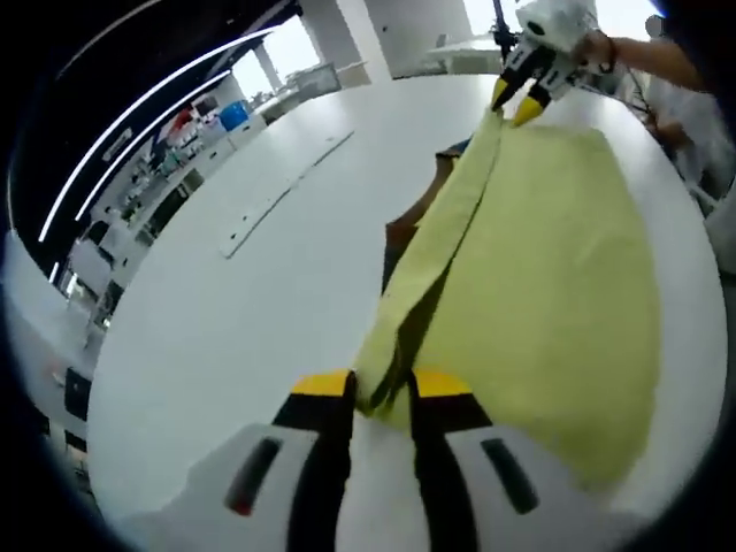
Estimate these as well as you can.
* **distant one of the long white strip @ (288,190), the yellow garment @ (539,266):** The long white strip.
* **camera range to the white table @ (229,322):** 0.201 meters.
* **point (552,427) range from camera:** 0.079 meters.
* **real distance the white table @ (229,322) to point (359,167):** 0.234 meters.
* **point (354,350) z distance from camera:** 0.149 meters.
